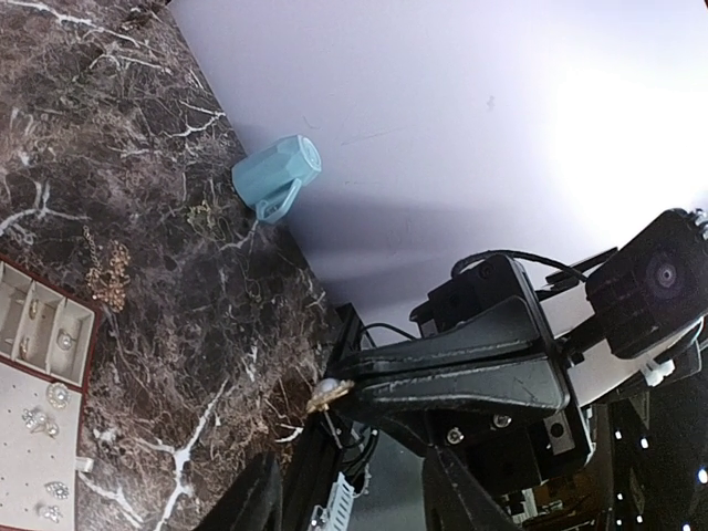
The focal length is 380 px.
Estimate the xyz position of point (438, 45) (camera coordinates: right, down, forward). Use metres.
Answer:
(0.154, -0.362, 0.537)

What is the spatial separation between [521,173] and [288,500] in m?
0.590

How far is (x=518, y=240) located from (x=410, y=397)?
607 mm

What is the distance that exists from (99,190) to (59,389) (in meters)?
0.187

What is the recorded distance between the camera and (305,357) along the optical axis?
0.497 metres

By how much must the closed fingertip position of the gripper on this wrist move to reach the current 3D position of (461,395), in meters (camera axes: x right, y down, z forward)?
(0.032, -0.017, 0.010)

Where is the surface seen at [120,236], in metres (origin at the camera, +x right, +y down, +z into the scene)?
(-0.195, -0.027, 0.289)

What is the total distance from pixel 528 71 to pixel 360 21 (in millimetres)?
293

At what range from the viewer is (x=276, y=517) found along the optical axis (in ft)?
0.238

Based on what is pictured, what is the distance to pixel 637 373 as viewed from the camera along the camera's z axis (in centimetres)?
11.8

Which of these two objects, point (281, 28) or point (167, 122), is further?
point (281, 28)

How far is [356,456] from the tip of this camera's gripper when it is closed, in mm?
460

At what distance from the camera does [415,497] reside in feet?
2.013

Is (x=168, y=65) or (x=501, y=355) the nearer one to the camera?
(x=501, y=355)

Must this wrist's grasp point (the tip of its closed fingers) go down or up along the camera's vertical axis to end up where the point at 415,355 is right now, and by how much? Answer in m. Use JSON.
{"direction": "up", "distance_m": 0.029}

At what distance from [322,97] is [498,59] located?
0.305 m

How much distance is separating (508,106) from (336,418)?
0.549 m

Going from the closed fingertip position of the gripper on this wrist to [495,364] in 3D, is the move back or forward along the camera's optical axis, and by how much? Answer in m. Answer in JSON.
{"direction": "forward", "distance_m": 0.020}

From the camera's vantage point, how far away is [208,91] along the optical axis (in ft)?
1.771

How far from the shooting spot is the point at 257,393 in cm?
37.5

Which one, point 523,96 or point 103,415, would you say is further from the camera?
point 523,96

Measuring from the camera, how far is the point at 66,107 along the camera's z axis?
26.6cm

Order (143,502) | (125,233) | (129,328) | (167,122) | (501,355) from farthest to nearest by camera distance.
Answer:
1. (167,122)
2. (125,233)
3. (129,328)
4. (143,502)
5. (501,355)

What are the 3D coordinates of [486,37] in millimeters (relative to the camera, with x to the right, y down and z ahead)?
(233, -378, 515)

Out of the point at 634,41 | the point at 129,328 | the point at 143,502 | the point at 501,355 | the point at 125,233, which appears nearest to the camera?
the point at 501,355

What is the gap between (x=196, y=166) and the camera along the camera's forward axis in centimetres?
43.7

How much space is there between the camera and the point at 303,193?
665 mm
